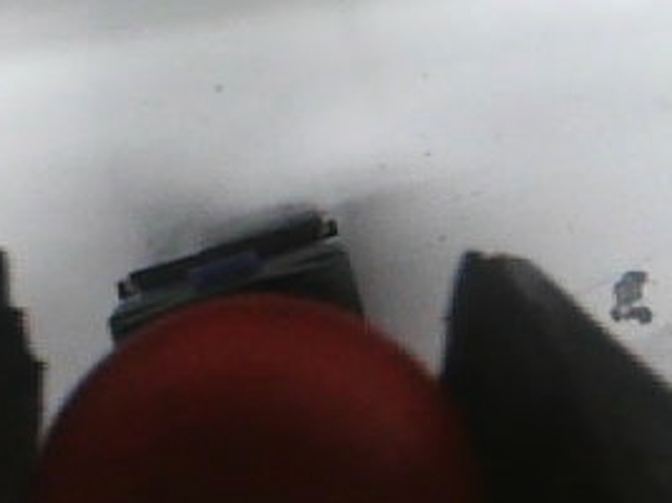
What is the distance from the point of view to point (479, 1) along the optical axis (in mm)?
182

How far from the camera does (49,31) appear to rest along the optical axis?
17.6 cm

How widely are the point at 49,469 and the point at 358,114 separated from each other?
0.294ft

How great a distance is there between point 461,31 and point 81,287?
0.067m

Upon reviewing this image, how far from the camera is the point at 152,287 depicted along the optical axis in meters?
0.176

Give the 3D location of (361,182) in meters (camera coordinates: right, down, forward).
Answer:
(0.004, -0.010, 0.181)

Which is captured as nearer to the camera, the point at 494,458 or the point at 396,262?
the point at 494,458

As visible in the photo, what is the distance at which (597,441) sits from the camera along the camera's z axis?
0.089 m

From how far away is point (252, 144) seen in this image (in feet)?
0.590

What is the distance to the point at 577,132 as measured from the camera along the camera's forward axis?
0.184 metres

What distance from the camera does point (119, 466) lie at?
10.2 centimetres

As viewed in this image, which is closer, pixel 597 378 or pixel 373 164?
pixel 597 378

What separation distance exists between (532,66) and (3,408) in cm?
10.2

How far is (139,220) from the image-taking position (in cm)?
17.9

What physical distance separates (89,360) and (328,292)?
4.5 centimetres

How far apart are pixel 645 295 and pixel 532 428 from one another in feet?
0.291

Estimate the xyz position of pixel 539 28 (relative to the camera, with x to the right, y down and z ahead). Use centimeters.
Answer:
(3.0, -3.3, 18.3)

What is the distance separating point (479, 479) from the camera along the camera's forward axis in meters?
0.111

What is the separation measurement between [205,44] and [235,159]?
18 mm

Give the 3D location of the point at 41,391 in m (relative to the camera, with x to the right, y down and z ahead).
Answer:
(-0.029, 0.013, 0.122)

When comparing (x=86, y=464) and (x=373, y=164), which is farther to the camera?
(x=373, y=164)
